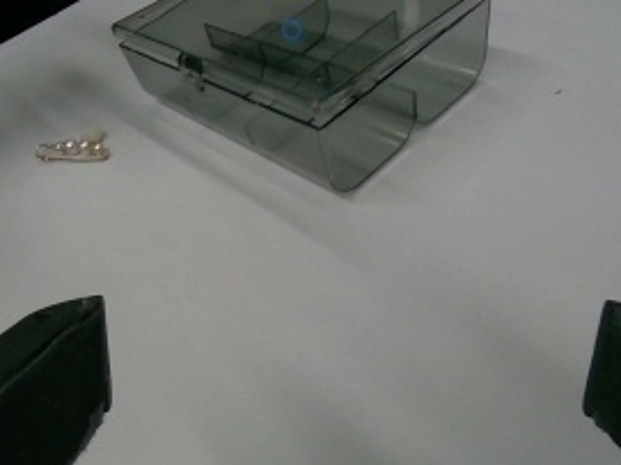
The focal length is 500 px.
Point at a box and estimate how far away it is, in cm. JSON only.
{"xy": [218, 46], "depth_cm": 32.9}
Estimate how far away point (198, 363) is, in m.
0.207
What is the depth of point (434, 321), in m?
0.192
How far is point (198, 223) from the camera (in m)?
0.259
